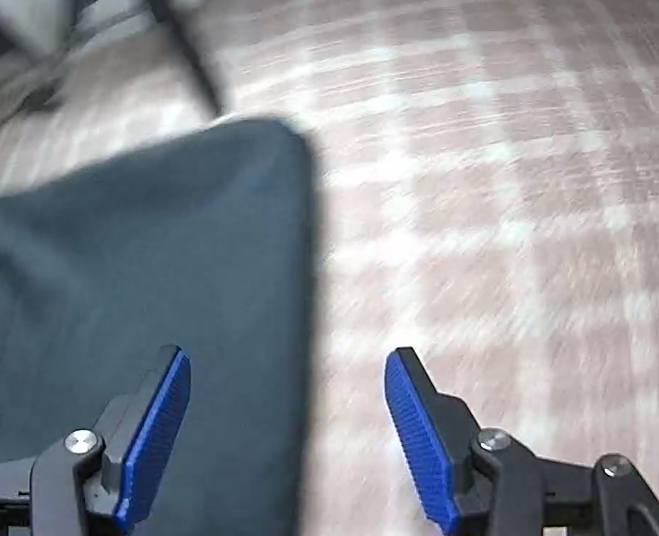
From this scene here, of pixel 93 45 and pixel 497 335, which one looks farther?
pixel 93 45

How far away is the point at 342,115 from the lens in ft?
0.73

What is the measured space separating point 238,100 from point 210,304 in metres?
0.13

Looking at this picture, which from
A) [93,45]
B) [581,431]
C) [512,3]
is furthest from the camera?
[93,45]

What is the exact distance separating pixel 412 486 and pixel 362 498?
0.063 feet

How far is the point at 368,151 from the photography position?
8.24 inches

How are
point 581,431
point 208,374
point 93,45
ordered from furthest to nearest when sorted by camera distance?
point 93,45 → point 208,374 → point 581,431

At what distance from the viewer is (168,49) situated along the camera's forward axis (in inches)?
11.70

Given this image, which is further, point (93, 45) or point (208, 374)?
point (93, 45)

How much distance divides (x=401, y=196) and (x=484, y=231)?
41 mm

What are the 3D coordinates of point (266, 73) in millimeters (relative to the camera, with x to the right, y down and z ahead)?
(-37, -119, 252)

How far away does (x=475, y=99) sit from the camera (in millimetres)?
207

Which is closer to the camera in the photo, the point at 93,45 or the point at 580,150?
the point at 580,150

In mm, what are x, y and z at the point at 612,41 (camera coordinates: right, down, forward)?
(175, -130, 201)

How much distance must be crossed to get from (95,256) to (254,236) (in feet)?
0.31

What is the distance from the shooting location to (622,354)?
14.6 centimetres

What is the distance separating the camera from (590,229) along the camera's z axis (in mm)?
168

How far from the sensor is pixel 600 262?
0.16 metres

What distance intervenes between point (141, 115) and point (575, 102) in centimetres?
26.9

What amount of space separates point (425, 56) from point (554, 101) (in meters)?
0.08

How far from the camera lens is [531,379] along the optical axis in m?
0.15

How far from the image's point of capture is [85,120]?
29.4 centimetres

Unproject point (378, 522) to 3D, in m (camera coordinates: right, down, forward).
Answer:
(0.020, 0.095, 0.146)
